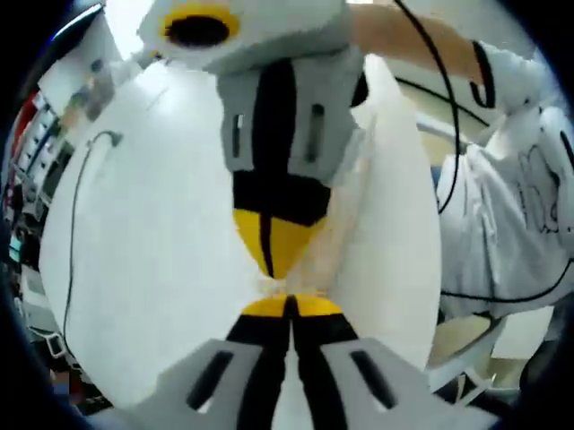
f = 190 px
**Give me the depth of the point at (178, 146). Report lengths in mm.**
229 mm

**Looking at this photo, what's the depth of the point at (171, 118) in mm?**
266 mm

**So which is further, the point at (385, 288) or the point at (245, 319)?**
The point at (385, 288)

